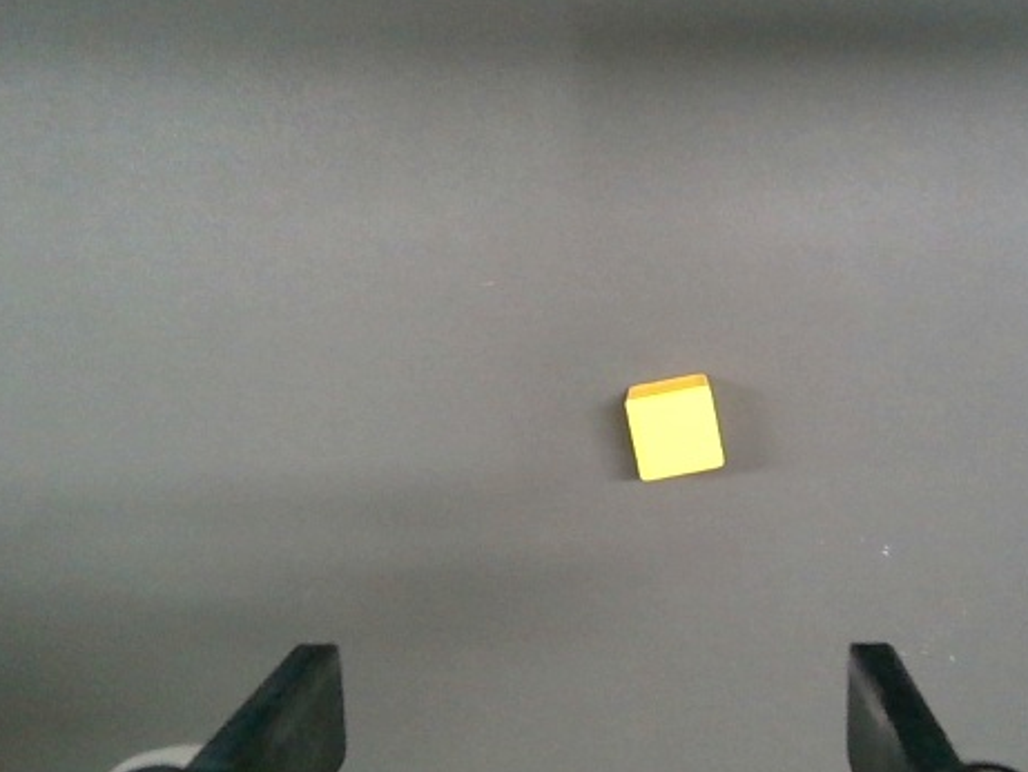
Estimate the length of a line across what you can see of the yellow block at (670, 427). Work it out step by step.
Real size ≈ 5.1 cm
Edge pixels: (631, 435), (716, 419)
Apparent size = sqrt((716 - 631)^2 + (435 - 419)^2) = 86 px
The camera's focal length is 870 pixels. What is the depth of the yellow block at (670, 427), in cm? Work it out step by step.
Depth = focal length * real size / apparent size = 870 * 5.1 / 86 = 51.6 cm
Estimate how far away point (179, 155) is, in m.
0.55
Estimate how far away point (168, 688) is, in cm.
59.2
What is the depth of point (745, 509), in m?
0.57
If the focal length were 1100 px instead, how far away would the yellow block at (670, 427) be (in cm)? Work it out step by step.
Depth = focal length * real size / apparent size = 1100 * 5.1 / 86 = 65.2 cm
